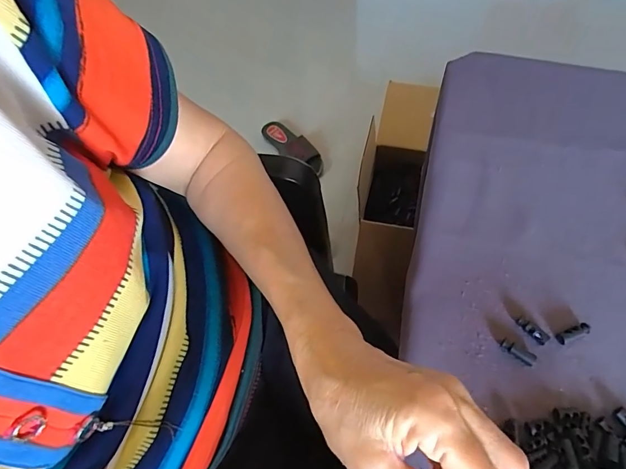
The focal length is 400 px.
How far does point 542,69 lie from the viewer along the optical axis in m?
0.438

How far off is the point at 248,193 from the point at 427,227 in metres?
0.155

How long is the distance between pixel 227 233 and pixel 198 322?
68 millimetres

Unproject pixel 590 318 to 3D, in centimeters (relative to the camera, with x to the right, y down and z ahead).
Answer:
(21.0, 6.4, 29.2)

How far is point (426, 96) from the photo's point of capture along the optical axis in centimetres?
90.5

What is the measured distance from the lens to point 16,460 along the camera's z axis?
0.213 meters

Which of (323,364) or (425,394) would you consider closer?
(425,394)

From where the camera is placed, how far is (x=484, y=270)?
321mm

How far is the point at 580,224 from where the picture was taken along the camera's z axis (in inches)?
13.00

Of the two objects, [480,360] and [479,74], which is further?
[479,74]

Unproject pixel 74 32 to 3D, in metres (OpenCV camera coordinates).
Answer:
(-0.123, -0.105, 0.219)

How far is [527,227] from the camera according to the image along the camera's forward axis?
336 mm

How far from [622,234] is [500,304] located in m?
0.131

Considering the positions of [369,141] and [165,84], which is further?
[369,141]

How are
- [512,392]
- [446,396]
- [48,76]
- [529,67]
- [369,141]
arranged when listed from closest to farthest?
[446,396] → [48,76] → [512,392] → [529,67] → [369,141]

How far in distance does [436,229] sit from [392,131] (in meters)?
0.716

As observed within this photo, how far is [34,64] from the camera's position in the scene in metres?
0.195

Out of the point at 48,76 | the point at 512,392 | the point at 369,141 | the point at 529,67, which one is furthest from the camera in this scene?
the point at 369,141

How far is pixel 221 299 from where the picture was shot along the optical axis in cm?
32.6

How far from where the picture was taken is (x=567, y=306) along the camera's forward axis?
0.297m

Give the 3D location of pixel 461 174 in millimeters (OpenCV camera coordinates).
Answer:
(139, -57, 370)

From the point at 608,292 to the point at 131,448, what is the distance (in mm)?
361

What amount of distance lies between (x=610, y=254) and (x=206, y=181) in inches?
13.05
